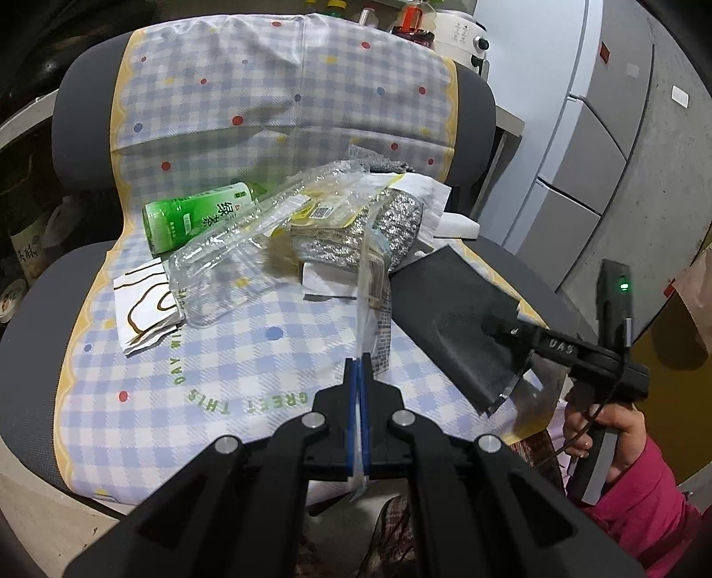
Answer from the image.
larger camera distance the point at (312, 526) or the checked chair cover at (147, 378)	The point at (312, 526)
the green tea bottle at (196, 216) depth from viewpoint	11.4 inches
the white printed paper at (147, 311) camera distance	7.8 inches
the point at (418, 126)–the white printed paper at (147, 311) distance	18.4 inches
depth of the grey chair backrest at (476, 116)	16.3 inches
